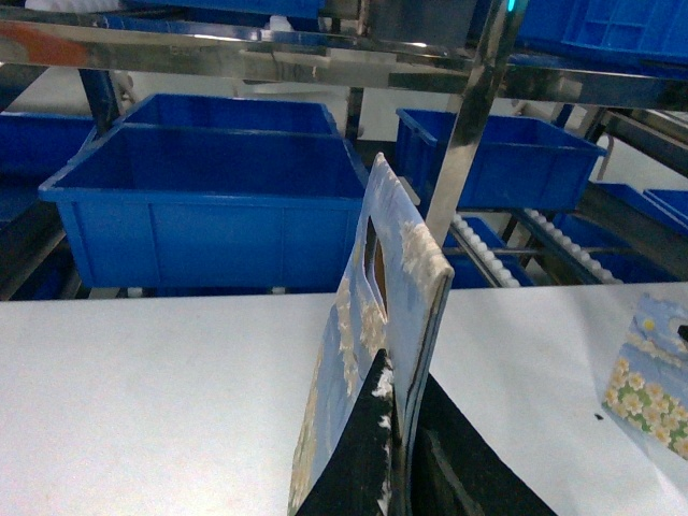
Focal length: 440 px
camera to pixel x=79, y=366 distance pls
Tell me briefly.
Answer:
The distance between the lens and pixel x=79, y=366 is 52.2 centimeters.
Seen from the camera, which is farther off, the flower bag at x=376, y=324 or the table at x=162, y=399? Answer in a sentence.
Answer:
Of the flower bag at x=376, y=324 and the table at x=162, y=399, the one farther from the camera is the table.
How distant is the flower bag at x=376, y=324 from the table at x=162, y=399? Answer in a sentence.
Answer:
Taking depth into account, the table at x=162, y=399 and the flower bag at x=376, y=324 are 47.3 centimeters apart.
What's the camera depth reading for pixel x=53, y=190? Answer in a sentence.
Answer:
From the viewpoint of this photo, pixel x=53, y=190 is 57.5 centimeters away.
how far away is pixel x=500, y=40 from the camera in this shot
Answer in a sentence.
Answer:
From where the picture was taken, pixel x=500, y=40 is about 43.2 centimeters away.
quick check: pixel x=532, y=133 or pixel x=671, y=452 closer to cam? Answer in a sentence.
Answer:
Between pixel x=532, y=133 and pixel x=671, y=452, the one closer to the camera is pixel x=671, y=452.
